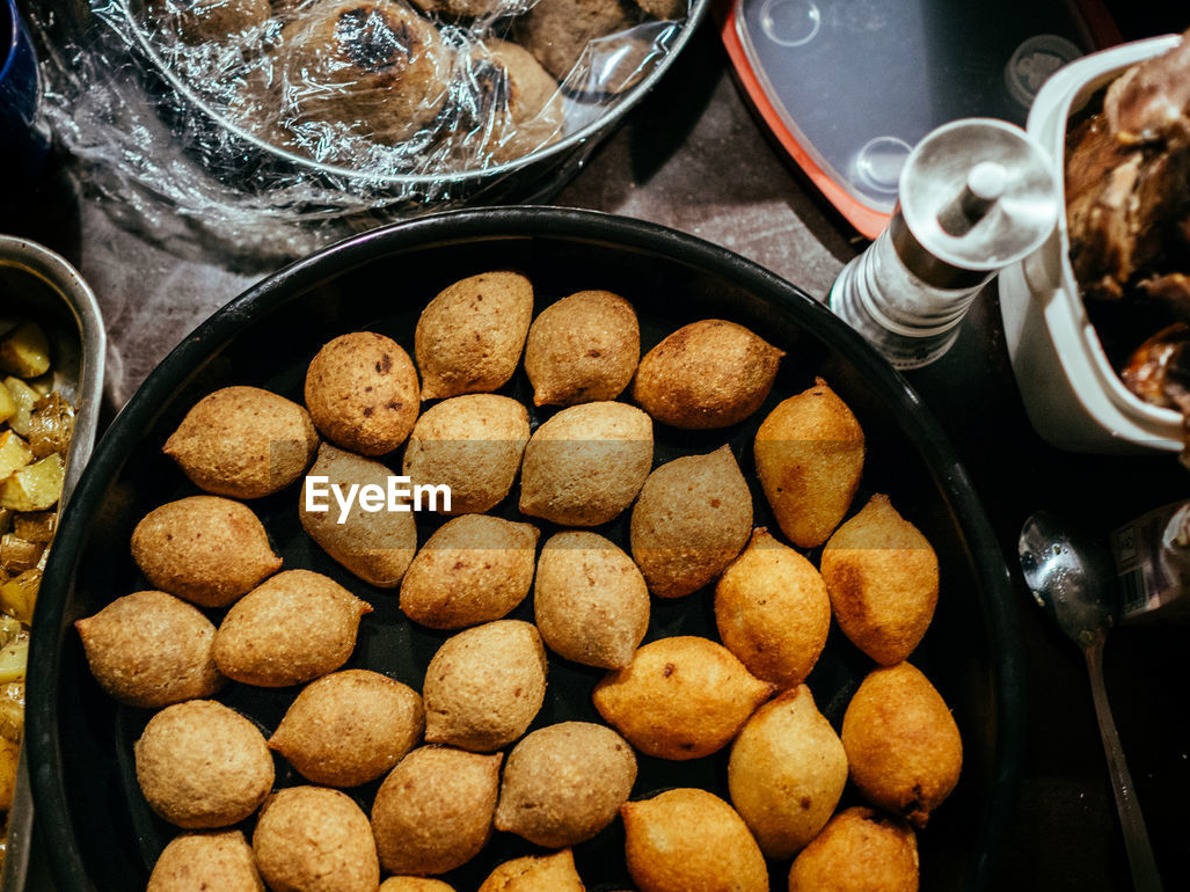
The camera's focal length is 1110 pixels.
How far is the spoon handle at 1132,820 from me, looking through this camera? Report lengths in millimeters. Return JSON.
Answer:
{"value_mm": 481}
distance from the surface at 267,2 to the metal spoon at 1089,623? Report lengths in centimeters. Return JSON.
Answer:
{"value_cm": 45.3}
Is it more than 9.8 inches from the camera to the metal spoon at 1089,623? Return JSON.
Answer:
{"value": true}
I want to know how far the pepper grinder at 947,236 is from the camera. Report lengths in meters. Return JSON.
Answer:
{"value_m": 0.426}
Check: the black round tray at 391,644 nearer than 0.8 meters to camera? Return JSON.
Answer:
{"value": true}
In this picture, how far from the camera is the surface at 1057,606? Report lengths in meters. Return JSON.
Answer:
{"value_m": 0.490}
